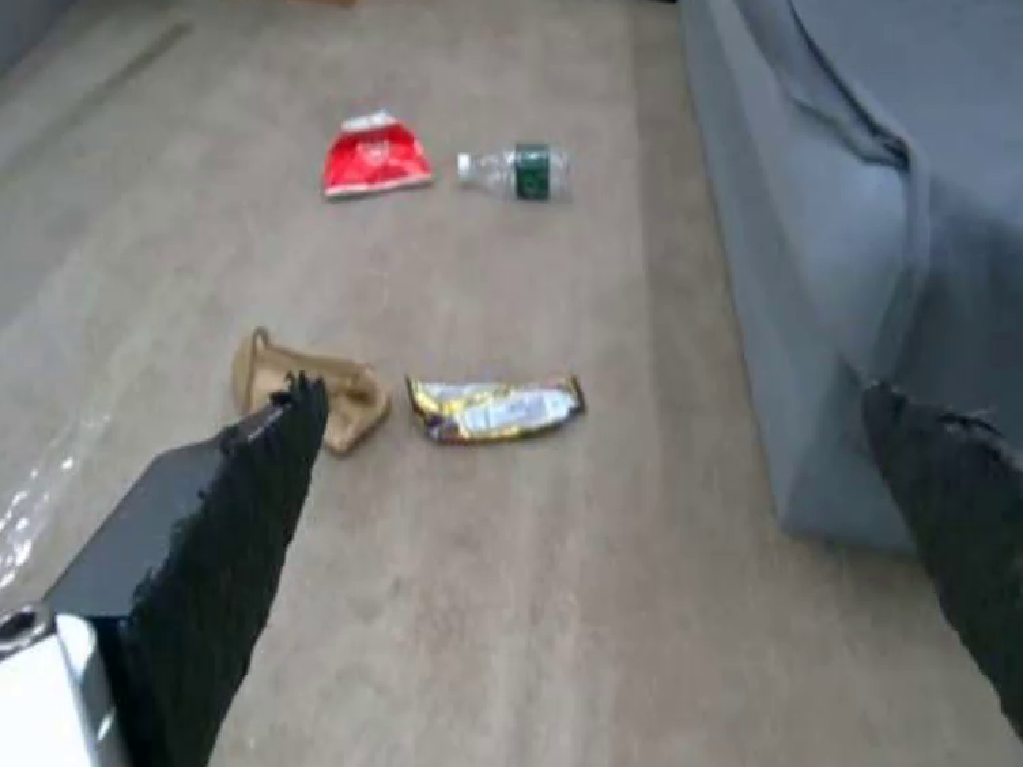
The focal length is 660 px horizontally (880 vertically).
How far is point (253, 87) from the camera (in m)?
1.239
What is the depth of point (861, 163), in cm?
52.1
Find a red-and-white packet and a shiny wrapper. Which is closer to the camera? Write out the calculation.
Red-and-white packet: pixel (376, 158), depth ≈ 103.7 cm
Shiny wrapper: pixel (494, 408), depth ≈ 74.5 cm
Comparison: 74.5 < 103.7
Closer: shiny wrapper
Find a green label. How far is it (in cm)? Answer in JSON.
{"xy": [533, 172], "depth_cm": 104.4}
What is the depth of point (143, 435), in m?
0.690
